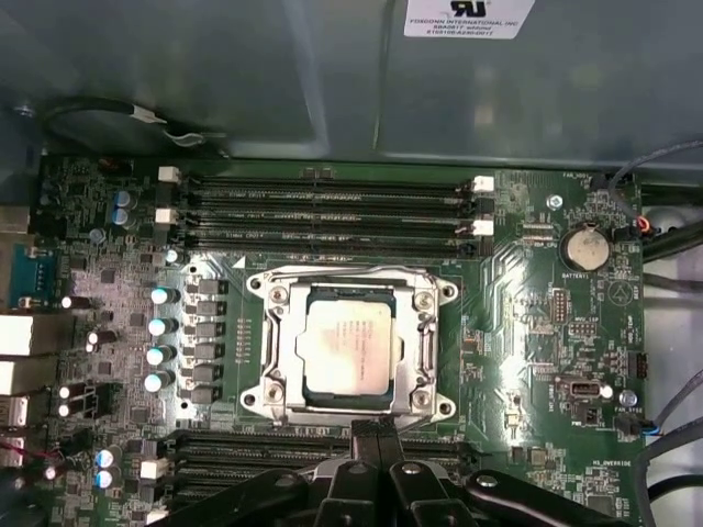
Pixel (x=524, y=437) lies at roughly 21 centimeters from the camera.
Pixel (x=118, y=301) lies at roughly 21 centimeters from the camera.
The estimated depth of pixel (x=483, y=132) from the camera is 18 centimeters.
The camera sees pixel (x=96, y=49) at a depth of 13 centimeters.
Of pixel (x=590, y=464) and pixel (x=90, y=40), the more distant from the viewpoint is pixel (x=590, y=464).
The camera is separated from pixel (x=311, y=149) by 21 centimeters.
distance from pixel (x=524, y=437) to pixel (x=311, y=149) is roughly 17 centimeters
